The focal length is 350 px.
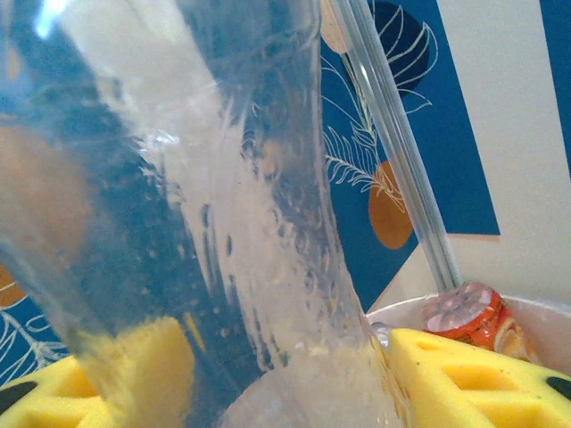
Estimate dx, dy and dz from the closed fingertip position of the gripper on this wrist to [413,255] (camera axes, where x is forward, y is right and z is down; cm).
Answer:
(58.8, 24.7, 4.7)

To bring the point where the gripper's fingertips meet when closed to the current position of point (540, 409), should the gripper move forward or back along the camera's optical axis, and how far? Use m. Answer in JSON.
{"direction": "back", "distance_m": 0.038}

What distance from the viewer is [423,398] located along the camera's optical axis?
6.1 cm

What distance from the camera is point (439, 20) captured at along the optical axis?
0.489 metres

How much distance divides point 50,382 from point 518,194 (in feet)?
2.089

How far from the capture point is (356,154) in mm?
580

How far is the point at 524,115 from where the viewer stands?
48.2cm

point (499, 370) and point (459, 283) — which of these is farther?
point (459, 283)

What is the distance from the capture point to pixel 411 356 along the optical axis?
73 mm

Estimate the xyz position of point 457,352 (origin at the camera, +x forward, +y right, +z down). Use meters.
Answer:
(0.074, 0.036, 0.030)

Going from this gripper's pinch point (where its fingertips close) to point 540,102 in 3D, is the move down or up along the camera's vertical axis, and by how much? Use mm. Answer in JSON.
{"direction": "up", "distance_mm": 183}

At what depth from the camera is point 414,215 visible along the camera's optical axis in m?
0.675

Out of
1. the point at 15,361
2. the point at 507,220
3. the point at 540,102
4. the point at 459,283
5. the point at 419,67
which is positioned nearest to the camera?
the point at 15,361

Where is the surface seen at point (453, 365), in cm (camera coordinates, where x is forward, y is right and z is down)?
(7.1, 3.4, 3.1)

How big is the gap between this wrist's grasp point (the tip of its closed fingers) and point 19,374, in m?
0.331

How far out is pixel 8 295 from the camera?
0.299 metres

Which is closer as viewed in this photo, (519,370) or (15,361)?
(519,370)

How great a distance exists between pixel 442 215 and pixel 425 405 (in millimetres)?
664

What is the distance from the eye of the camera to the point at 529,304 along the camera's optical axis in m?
0.265

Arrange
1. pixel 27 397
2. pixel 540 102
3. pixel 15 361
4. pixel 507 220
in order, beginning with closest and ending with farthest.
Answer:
pixel 27 397, pixel 15 361, pixel 540 102, pixel 507 220

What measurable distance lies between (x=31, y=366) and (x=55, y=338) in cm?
2.7

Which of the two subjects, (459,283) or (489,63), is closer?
(489,63)

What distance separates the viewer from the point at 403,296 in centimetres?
66.1

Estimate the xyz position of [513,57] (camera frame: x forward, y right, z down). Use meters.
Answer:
(0.454, 0.298, -0.204)

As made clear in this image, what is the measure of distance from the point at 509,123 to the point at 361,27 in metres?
0.267

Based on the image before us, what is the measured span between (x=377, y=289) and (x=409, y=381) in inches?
22.43
